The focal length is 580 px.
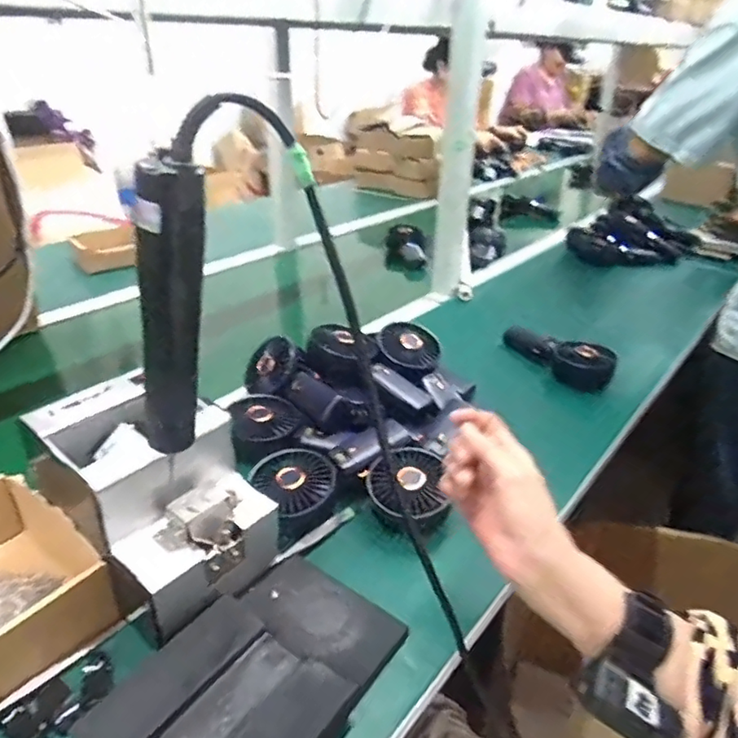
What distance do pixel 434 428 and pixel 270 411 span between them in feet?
0.646

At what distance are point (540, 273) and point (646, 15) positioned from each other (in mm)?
510

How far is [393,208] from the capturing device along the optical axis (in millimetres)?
1665

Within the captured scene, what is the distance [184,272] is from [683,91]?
822mm

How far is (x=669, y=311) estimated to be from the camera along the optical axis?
122.6 centimetres

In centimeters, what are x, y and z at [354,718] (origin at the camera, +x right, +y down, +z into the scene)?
(-1.1, 26.0, 42.9)

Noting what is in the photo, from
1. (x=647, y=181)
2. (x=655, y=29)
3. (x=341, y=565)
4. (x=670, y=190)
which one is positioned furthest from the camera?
(x=670, y=190)

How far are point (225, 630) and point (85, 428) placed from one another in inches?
7.88

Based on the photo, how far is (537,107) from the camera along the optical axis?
2225 mm

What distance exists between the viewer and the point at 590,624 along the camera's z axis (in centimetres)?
40.9

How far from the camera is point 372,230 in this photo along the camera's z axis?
173.3cm

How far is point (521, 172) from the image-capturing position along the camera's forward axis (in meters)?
1.883

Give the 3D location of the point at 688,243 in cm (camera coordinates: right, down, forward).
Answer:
(66.9, -26.3, 120.4)

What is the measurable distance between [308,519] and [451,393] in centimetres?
24.5

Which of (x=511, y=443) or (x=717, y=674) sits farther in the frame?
(x=511, y=443)

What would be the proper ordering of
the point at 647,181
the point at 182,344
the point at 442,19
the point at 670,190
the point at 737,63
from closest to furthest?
the point at 182,344, the point at 737,63, the point at 442,19, the point at 647,181, the point at 670,190

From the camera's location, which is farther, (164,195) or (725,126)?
(725,126)

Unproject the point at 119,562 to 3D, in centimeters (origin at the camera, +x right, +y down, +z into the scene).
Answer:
(-19.0, 14.7, 43.7)

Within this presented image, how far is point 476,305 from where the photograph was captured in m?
1.293

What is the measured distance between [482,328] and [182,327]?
1.034m

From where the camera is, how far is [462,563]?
56.4 cm

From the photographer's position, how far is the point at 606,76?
2.397 meters

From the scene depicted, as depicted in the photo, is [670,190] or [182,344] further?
[670,190]
